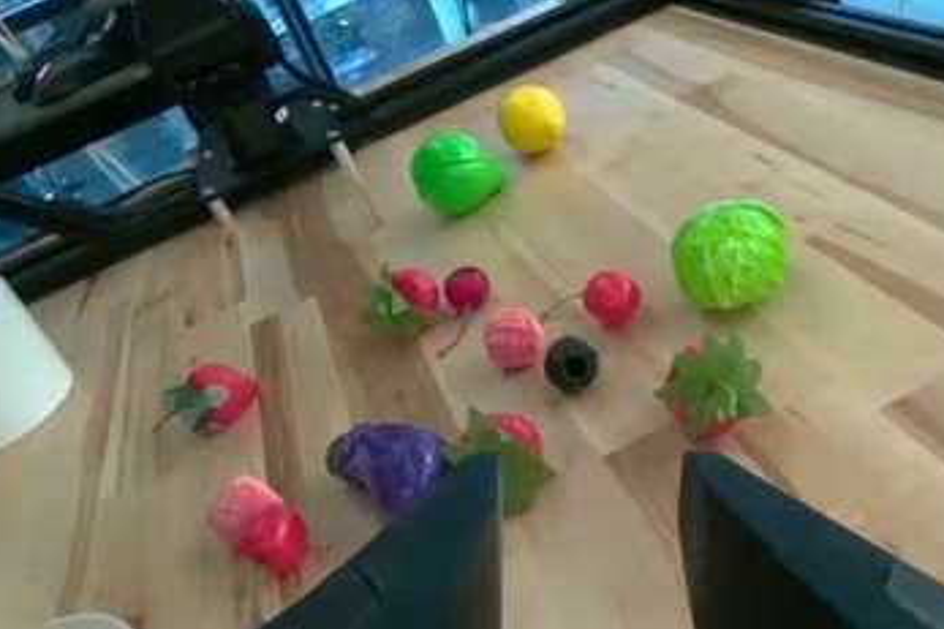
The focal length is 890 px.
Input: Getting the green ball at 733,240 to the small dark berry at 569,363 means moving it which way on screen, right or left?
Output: Left
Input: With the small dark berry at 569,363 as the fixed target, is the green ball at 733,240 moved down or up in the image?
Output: Down
